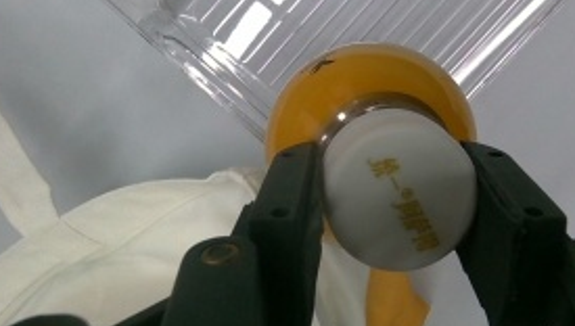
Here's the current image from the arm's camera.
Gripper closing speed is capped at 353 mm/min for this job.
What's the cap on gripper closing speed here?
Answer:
353 mm/min
Tell me: the orange bottle near 400,199 or the spot at pixel 182,92, which is nearer the camera?
Answer:
orange bottle near 400,199
depth from camera for the spot at pixel 42,276
Answer in cm.
Answer:
27.2
Let me know whether the spot at pixel 243,178 is farther from the camera than 40 centimetres.
Answer:
No.
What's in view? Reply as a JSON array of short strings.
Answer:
["orange bottle with white cap", "clear ribbed plastic tray", "off-white cloth item", "dark gripper fingers"]
Tell me how far into the scene the spot at pixel 124,120 sits, measured from the camera. Answer in cm.
Answer:
28.1
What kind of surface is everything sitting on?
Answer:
It's a plain, light grey surface.
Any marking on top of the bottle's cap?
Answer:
Yes, there's gold-coloured lettering printed across it.
